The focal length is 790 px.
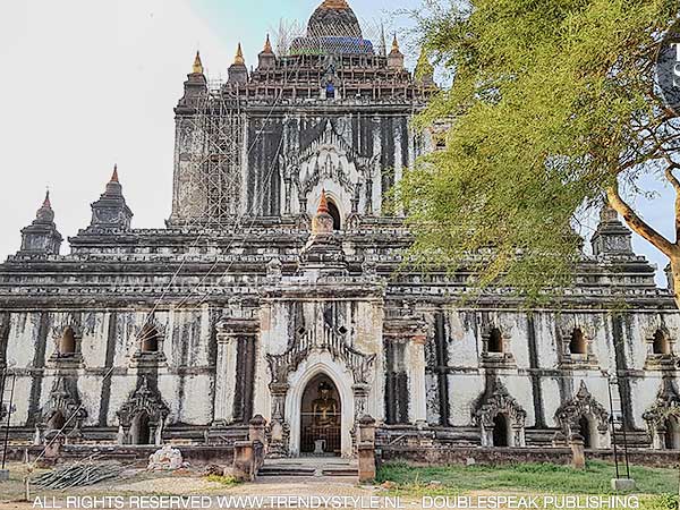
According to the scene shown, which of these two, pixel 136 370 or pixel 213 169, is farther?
pixel 213 169

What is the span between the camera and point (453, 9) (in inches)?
626

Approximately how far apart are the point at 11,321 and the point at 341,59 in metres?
22.8

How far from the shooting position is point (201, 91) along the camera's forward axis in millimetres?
39835

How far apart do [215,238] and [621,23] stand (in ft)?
82.2

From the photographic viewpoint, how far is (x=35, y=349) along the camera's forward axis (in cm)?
2905

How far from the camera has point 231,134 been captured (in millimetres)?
38158

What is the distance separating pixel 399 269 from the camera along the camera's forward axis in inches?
683

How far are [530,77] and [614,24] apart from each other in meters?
1.64

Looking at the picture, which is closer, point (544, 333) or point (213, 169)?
point (544, 333)

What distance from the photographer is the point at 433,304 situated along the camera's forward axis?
29.1 m

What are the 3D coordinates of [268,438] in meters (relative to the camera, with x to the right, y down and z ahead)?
(-2.15, 5.48, 23.61)

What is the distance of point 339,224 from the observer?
37.4m

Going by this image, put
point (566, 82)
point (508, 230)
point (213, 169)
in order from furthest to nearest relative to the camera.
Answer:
1. point (213, 169)
2. point (508, 230)
3. point (566, 82)

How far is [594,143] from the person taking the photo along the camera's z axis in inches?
508

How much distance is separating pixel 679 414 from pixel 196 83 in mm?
26769

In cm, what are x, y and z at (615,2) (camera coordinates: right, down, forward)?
(394, -360, 1130)

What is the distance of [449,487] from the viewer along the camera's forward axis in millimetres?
17327

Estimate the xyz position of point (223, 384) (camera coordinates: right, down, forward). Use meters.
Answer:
(-3.96, 4.43, 26.92)

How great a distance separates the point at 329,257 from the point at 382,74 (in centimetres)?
1721

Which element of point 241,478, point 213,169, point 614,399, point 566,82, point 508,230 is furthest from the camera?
point 213,169

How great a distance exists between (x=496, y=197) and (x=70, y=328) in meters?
20.2
